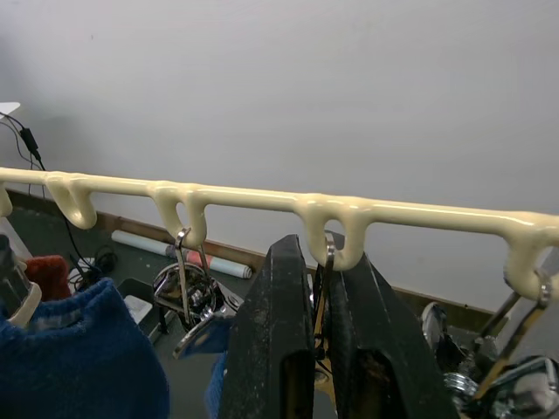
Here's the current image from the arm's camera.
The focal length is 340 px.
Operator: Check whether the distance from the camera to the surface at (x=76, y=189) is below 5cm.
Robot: No
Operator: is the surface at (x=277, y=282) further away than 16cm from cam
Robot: No
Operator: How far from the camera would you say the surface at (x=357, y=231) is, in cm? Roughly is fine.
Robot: 8cm
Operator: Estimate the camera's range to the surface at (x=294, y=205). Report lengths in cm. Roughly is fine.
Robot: 8cm
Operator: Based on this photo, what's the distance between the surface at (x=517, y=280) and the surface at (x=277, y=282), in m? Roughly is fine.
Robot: 0.05m
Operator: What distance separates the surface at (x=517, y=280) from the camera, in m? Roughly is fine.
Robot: 0.07m
